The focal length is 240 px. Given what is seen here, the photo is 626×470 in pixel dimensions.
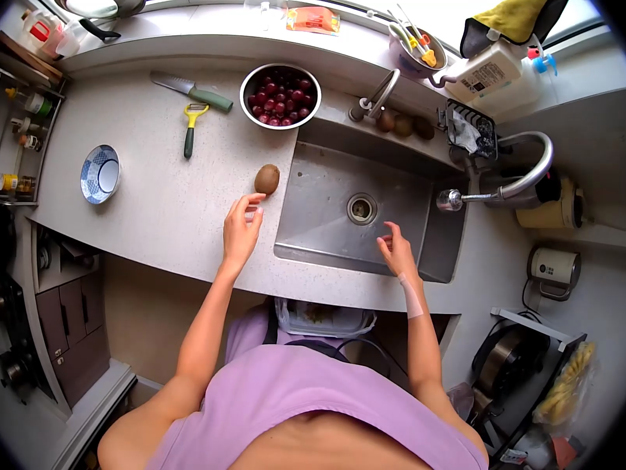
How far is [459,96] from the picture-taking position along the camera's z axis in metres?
0.431

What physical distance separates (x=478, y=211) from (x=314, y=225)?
0.560 m

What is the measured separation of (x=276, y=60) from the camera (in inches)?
18.00

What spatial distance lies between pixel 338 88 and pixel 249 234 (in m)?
0.426

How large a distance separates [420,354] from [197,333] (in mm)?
403

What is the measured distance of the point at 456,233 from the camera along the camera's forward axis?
0.689m

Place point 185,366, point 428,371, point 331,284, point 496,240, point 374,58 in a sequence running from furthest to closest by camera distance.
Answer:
1. point 496,240
2. point 331,284
3. point 374,58
4. point 428,371
5. point 185,366

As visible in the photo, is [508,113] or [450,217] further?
[450,217]

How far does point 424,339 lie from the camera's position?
40.2cm

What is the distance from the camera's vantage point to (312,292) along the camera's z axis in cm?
58.1

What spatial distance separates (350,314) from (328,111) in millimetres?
677

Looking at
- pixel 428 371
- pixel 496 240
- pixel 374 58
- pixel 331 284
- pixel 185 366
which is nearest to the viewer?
pixel 185 366

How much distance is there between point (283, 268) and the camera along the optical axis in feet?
1.843

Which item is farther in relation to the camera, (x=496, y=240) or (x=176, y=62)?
(x=496, y=240)

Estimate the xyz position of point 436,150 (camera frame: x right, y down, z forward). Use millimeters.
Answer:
(363, -242, 601)

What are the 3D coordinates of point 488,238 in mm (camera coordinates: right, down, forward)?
(603, 17, 665)

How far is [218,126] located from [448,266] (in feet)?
2.595

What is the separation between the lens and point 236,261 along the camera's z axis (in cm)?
39.2

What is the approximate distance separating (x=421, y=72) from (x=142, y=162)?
0.686m

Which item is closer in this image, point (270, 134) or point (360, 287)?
point (270, 134)

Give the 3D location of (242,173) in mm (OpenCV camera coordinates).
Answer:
(-160, -140, 522)

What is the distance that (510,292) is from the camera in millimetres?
703

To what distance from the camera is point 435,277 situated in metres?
0.740
